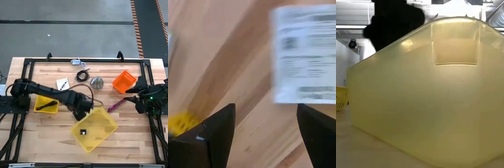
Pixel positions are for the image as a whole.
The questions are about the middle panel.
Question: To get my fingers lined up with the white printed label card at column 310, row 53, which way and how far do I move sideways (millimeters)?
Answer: right: 54 mm

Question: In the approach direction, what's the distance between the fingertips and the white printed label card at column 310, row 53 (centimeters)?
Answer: 8.4 cm

